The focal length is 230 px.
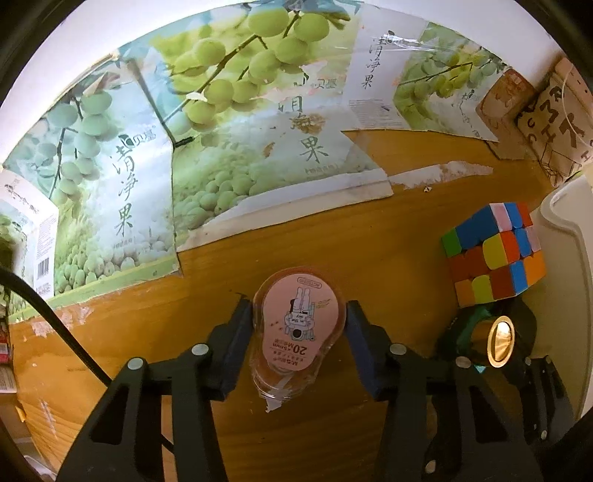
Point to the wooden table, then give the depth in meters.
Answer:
(371, 245), 0.140 meters

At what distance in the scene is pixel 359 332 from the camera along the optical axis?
0.090 metres

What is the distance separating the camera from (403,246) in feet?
0.462

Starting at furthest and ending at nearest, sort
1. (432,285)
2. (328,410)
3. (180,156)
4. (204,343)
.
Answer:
(180,156) > (432,285) > (328,410) > (204,343)

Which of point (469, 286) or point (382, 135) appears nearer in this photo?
point (469, 286)

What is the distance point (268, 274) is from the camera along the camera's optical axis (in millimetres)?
132

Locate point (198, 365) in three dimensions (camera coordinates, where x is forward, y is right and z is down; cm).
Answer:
(6.6, -3.4, 4.1)

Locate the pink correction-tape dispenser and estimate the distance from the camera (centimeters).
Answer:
(298, 326), 10.4 centimeters

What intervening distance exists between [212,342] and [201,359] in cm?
1.3

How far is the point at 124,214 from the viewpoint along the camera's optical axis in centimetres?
13.9

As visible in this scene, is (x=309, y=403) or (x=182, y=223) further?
(x=182, y=223)

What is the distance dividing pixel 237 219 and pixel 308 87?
0.122 meters

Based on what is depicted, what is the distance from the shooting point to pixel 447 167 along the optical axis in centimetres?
16.6

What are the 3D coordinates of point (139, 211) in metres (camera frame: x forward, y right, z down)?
(0.140, -0.118, -0.027)

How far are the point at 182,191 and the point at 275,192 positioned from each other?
0.069 meters

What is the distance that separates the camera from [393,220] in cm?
14.6

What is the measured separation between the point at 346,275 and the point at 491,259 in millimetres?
92

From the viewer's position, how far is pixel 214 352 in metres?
0.075

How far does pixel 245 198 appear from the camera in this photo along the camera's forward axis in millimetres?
144
